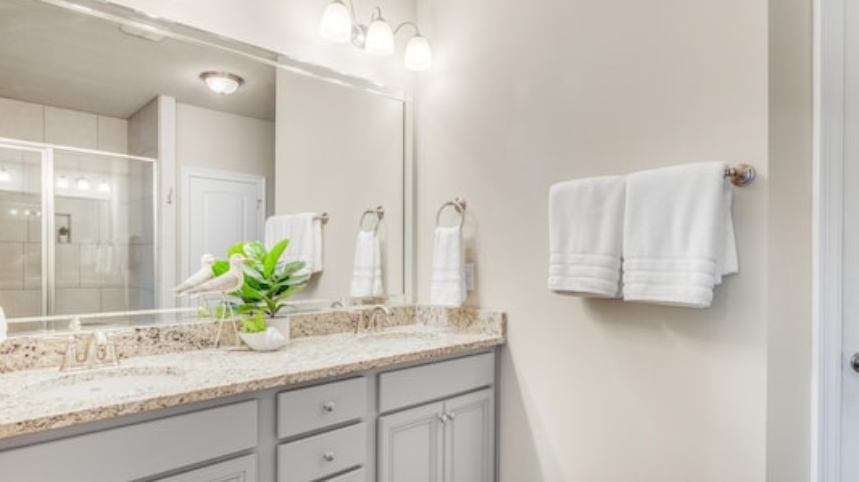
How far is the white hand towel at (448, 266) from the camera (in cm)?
221.9
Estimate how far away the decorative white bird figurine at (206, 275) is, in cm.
175.8
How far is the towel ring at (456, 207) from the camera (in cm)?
231.4
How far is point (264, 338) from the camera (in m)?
1.790
